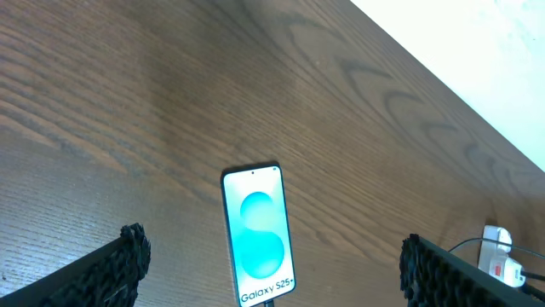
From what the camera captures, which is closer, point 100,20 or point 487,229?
point 100,20

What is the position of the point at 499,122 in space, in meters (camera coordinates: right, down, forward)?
(0.479, -0.067, 0.584)

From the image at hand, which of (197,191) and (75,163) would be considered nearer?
(75,163)

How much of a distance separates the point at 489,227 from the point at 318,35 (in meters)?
0.520

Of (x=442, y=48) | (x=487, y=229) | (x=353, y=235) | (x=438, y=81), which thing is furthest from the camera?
(x=487, y=229)

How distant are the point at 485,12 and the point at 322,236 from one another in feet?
1.219

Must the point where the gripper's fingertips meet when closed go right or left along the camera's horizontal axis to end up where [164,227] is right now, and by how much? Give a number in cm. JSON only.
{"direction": "left", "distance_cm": 11.3}

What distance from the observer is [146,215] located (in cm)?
27.7

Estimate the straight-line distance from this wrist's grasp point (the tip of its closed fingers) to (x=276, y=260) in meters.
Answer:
0.253

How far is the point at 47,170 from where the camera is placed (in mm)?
242

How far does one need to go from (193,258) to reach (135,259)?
0.218m

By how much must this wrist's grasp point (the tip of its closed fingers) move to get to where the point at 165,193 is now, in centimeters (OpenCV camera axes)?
(-11.2, 0.7, 19.1)

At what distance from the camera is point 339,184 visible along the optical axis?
39.3 centimetres

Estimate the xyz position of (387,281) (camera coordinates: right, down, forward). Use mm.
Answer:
(175, 199, 428)

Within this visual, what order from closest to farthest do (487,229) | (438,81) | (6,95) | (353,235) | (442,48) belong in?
(6,95)
(353,235)
(442,48)
(438,81)
(487,229)

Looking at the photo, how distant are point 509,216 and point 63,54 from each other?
0.844 m

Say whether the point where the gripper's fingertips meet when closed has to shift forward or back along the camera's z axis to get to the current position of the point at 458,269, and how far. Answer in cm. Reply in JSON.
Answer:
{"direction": "back", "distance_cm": 2.4}

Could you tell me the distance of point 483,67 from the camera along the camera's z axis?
456 mm

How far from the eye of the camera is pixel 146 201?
27.7cm

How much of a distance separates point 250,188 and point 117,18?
222 millimetres

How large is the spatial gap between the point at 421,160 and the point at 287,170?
27.0cm

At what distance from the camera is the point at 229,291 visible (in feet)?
1.024

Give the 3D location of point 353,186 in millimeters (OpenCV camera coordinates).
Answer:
(115, 47, 405)

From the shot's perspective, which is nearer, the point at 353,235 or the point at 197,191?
the point at 197,191

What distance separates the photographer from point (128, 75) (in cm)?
27.5

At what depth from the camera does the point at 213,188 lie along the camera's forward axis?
0.309 metres

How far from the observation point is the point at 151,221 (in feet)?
0.914
